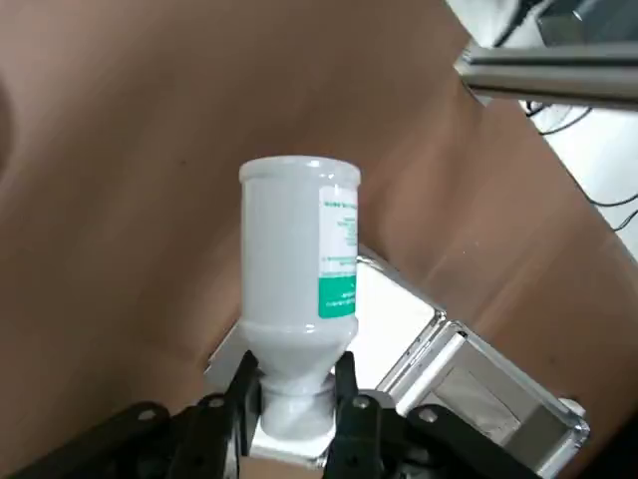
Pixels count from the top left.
| far object the green label located at 337,293 vs the surface at 148,363 | the surface at 148,363 |
| line length the green label located at 337,293 to the surface at 160,41 | 319 mm |
| the surface at 209,28 observed depth | 347 mm |
| the surface at 176,302 camera distance | 443 mm |
| Euclidean distance the surface at 209,28 to the surface at 300,295 | 319 mm |
| the surface at 176,252 ↔ the surface at 340,46 distance | 278 mm |
| camera range to the surface at 340,46 | 396 mm |
| estimated 3D distance, the surface at 148,363 to the surface at 176,302 | 88 mm |
